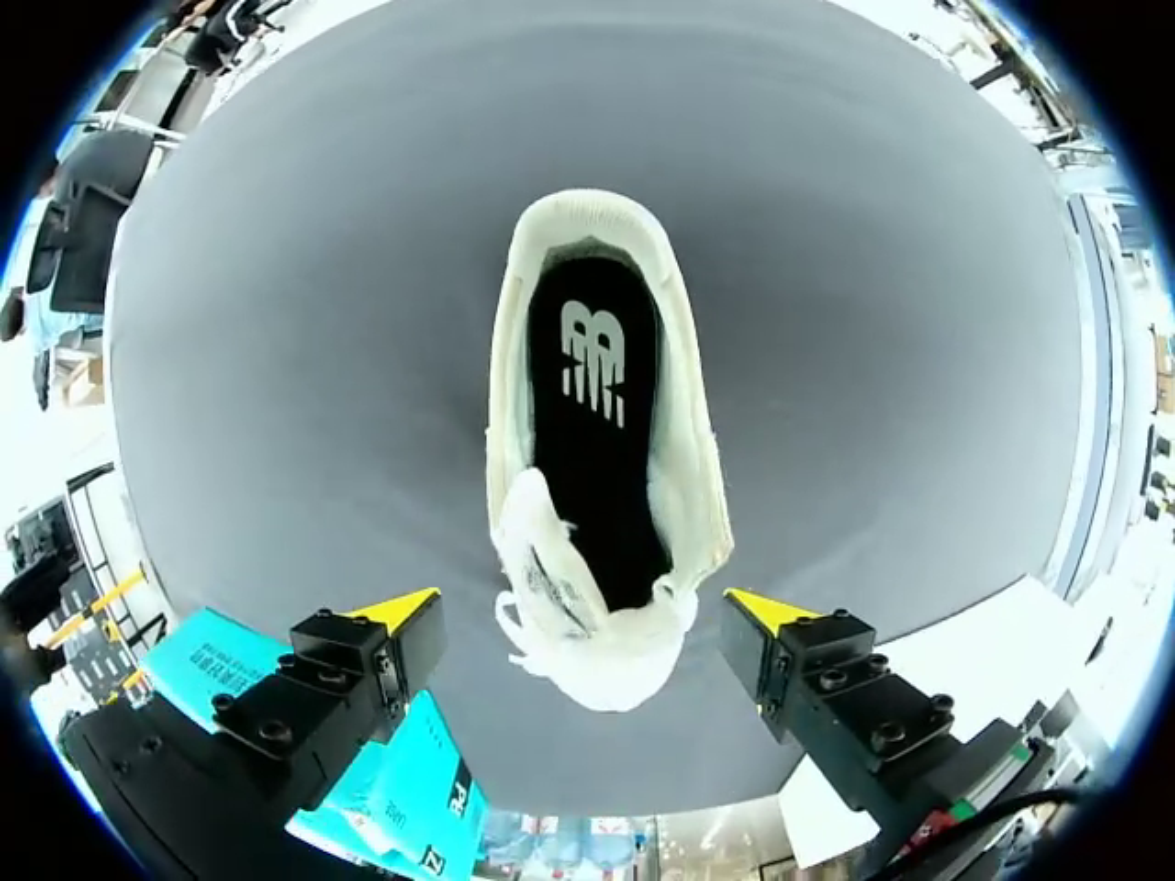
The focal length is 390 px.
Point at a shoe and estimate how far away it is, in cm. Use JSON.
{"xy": [610, 524], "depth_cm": 19.8}
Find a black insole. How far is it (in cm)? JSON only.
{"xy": [593, 325], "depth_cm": 17.3}
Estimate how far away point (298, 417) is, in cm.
23.1
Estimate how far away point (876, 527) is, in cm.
22.9
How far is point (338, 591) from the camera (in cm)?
26.6
